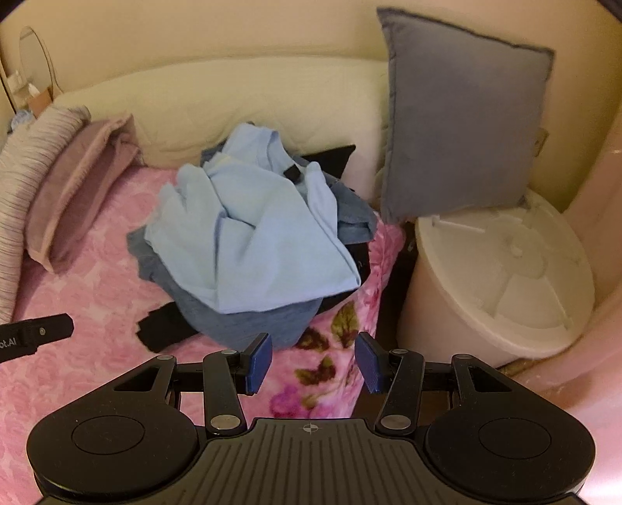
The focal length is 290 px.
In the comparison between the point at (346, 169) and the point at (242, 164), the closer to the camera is the point at (242, 164).
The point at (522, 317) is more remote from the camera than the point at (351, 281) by 5.7 centimetres.
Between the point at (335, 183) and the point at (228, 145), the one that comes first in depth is the point at (335, 183).
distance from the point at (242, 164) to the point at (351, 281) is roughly 27.2 centimetres
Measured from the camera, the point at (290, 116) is 53.5 centimetres away.
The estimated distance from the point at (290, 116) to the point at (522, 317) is 60.2 centimetres.
